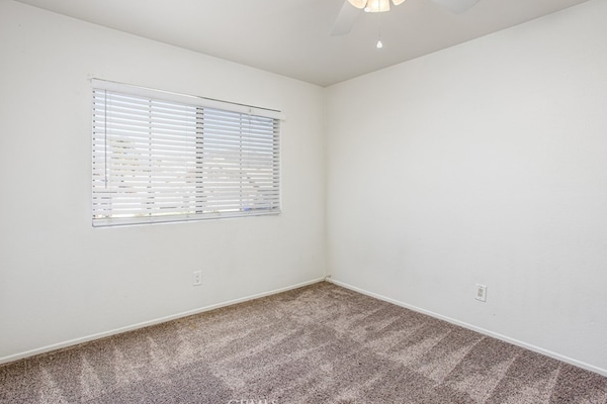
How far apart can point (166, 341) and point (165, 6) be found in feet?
7.78

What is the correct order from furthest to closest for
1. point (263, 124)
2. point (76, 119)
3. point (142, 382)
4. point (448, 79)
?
1. point (263, 124)
2. point (448, 79)
3. point (76, 119)
4. point (142, 382)

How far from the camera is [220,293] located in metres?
3.07

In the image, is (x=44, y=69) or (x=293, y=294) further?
(x=293, y=294)

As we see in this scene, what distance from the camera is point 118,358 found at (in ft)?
7.16

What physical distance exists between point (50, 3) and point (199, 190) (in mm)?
1629

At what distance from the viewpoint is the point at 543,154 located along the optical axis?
224 centimetres

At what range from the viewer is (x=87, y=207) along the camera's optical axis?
2355 mm

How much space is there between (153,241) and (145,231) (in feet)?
0.36

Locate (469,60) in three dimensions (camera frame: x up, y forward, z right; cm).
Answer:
(116, 260, 136)

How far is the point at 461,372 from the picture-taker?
205cm

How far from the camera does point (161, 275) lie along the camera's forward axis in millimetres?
2716

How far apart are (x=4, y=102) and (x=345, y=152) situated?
2.91 meters

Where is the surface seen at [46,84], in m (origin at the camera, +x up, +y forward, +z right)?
(0.81, 2.18, -1.77)

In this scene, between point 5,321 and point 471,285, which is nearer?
point 5,321

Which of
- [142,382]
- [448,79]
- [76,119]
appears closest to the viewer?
[142,382]

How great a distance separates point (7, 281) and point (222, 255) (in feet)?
4.97

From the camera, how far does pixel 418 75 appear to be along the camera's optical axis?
2.95 m

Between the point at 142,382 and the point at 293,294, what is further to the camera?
the point at 293,294

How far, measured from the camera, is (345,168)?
12.1 feet

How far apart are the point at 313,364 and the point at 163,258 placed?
4.96ft

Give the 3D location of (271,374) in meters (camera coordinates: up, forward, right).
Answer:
(-1.08, 2.02, -0.20)

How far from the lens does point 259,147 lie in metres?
3.31
